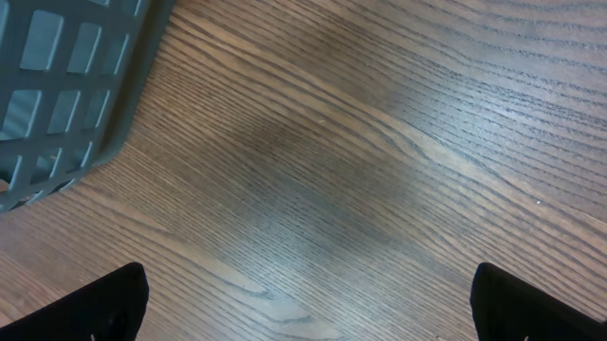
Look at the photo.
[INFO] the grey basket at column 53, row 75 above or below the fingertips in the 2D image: above
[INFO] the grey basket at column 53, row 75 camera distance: 0.143 metres
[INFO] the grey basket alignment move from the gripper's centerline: left 0.118 metres, up 0.050 metres
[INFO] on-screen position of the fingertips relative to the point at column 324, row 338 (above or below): above
